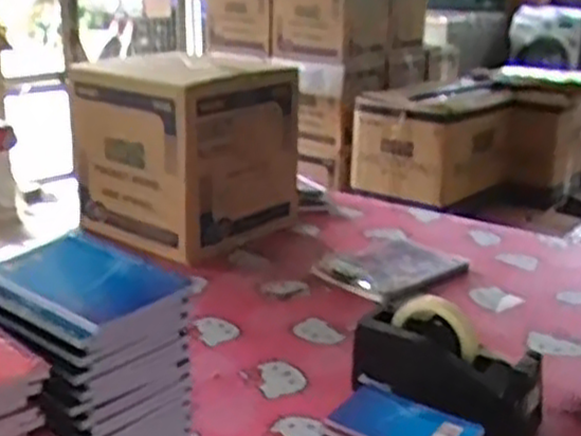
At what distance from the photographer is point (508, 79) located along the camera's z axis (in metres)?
2.824

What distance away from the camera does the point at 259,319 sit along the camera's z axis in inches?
43.88

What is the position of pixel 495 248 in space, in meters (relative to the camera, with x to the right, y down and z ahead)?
(0.354, 0.052, 1.369)

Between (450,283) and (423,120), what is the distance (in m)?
1.198

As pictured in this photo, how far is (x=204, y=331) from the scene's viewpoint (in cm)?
106.2

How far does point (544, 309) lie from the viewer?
1.197 metres

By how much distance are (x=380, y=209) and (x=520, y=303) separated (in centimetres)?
41.2

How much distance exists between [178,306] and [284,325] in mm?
608

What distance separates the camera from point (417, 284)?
1.171 metres

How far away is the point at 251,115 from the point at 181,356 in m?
0.828

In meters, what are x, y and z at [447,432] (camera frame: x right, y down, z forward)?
(0.148, 0.202, 0.748)

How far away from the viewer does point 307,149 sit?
8.827 ft

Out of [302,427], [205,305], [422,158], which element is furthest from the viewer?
[422,158]

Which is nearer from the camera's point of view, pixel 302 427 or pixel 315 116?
pixel 302 427

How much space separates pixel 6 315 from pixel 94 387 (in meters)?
0.081

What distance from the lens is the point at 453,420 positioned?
76.2 centimetres

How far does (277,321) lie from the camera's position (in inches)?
44.18

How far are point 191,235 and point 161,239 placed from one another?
60 mm

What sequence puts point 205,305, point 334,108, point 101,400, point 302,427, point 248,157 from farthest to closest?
point 334,108
point 248,157
point 205,305
point 302,427
point 101,400

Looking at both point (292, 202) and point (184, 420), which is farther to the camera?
point (292, 202)

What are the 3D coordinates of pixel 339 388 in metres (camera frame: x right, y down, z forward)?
(0.057, 0.199, 0.925)

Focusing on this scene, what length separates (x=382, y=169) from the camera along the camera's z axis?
2.518 metres

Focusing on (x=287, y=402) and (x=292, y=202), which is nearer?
(x=287, y=402)
